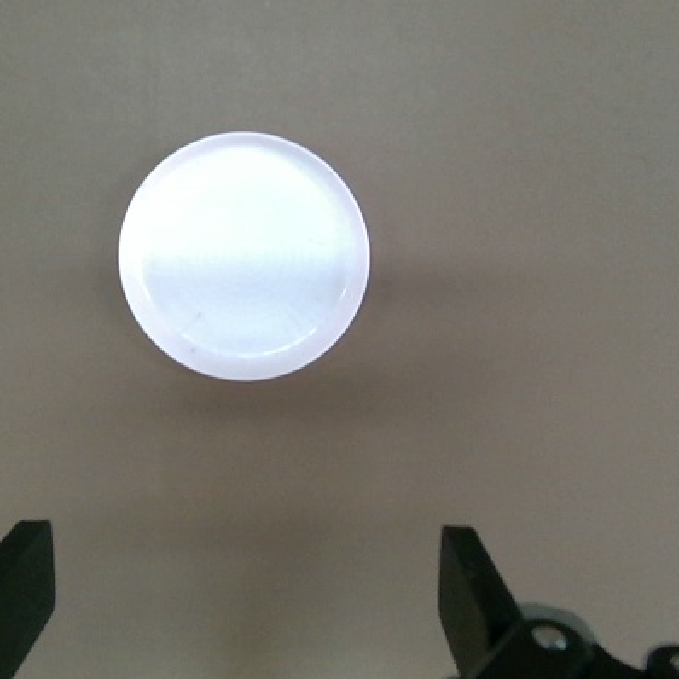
**Estimate the white plate's real width, not how big it looks in the image. Use a full sentence.**
The span of the white plate from edge to edge is 7.3 in.

